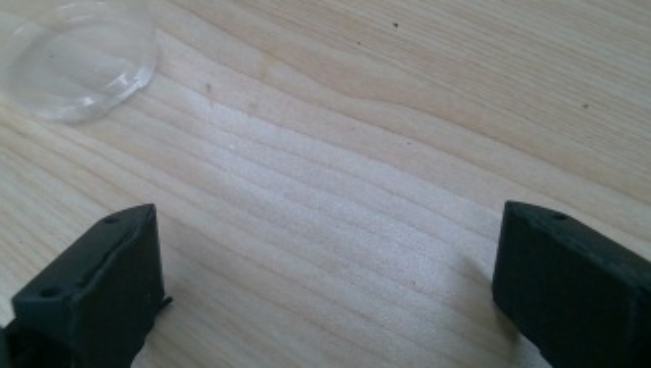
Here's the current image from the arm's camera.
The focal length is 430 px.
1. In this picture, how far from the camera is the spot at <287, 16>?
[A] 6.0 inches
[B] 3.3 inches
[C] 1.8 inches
[A]
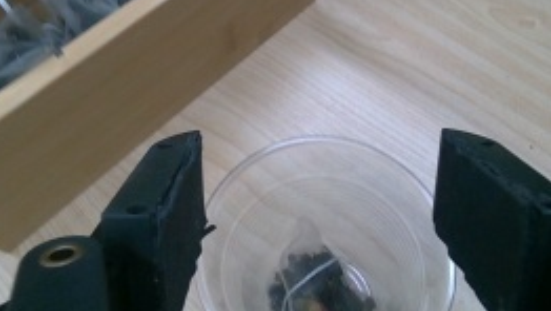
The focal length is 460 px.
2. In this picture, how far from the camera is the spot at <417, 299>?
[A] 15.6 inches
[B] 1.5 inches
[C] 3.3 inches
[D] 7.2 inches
[D]
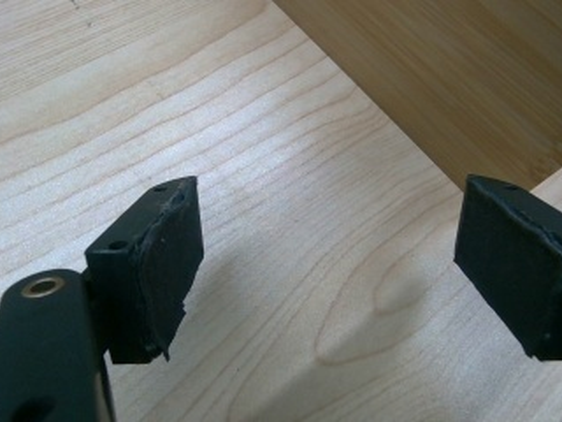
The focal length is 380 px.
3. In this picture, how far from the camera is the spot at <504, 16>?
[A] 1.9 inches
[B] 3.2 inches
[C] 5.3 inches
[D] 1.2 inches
[B]
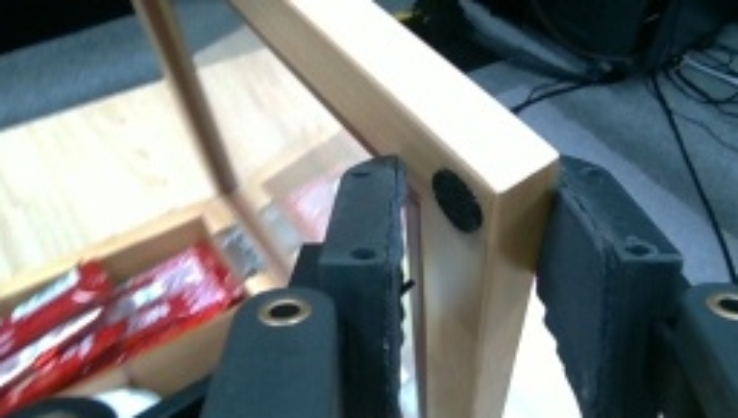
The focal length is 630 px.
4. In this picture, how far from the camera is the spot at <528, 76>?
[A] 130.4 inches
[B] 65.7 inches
[B]
